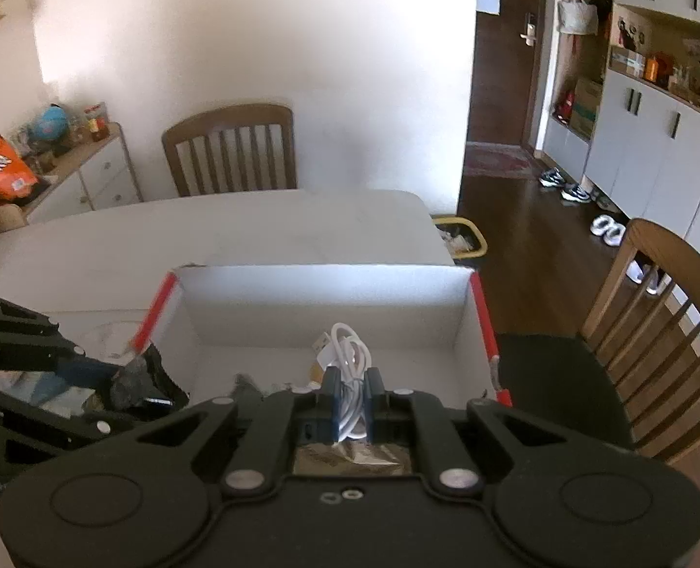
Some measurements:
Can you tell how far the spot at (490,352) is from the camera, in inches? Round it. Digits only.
10
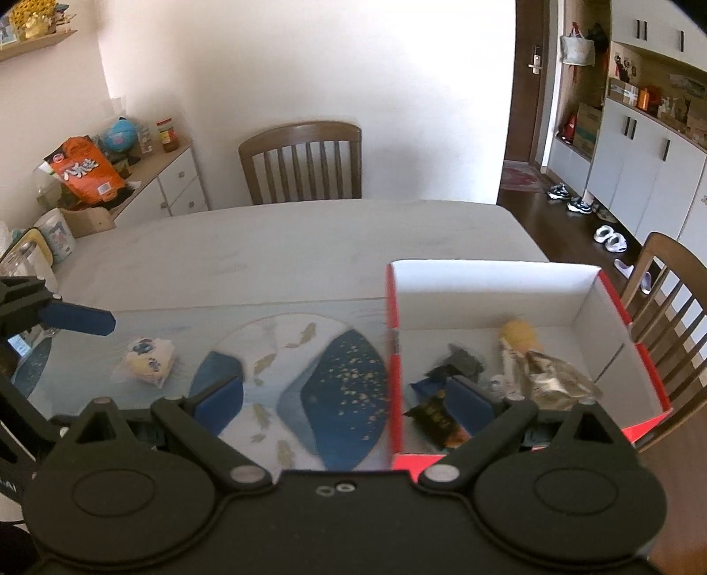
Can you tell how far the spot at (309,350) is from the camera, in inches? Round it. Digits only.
16
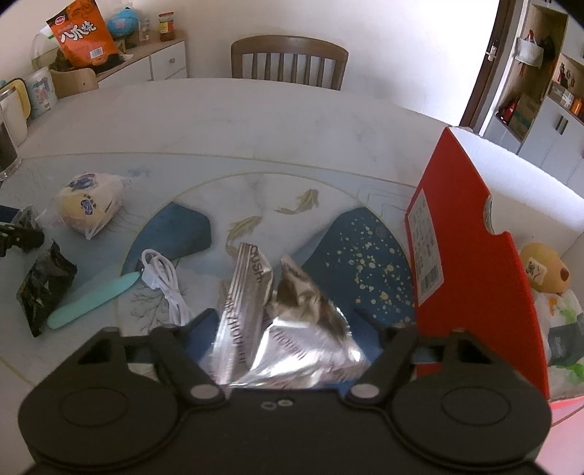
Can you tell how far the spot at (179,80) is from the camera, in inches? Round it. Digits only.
19
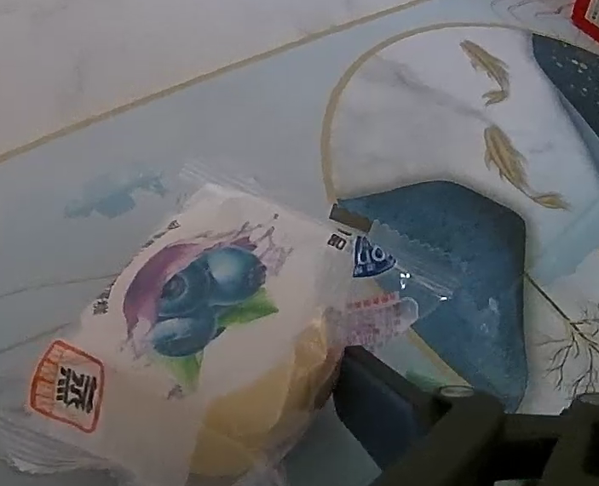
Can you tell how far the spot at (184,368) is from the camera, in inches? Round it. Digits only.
5
